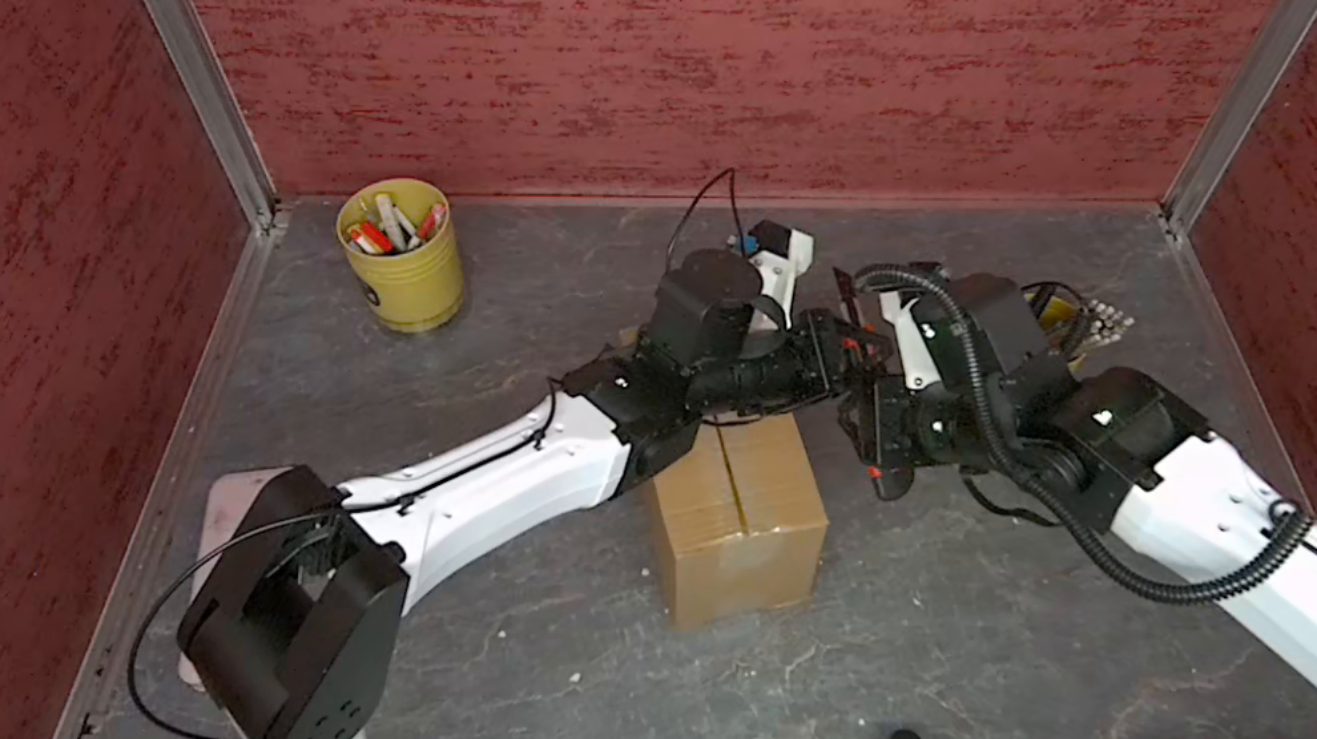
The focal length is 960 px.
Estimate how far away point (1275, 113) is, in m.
1.100
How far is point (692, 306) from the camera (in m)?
0.626
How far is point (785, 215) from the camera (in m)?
1.228
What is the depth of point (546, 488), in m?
0.559
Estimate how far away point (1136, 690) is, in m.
0.859
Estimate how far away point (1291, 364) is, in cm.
107.5
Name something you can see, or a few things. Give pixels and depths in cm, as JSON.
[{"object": "yellow-green pen holder cup", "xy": [414, 282], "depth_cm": 100.2}]
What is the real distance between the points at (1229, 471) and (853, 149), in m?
0.747
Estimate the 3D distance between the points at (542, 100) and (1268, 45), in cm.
81.5
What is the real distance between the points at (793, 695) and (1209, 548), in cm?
46.7
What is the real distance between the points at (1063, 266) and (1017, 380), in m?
0.672
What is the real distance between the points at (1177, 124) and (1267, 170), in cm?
11.6
